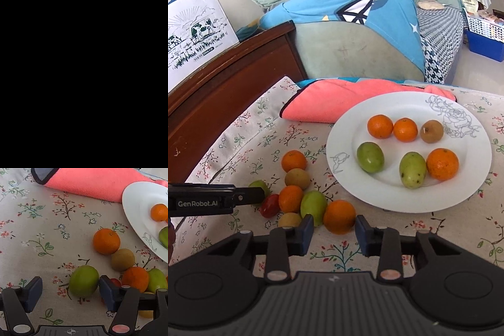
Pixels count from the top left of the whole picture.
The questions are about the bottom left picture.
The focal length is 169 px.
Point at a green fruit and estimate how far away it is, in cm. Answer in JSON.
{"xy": [84, 281], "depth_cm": 15.9}
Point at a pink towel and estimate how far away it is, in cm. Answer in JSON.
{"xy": [89, 177], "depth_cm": 26.8}
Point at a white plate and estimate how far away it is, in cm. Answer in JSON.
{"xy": [137, 200], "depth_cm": 27.5}
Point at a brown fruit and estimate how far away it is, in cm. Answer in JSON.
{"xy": [122, 259], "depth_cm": 18.4}
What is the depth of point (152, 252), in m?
0.22
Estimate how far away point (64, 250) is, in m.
0.20
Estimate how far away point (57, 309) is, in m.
0.16
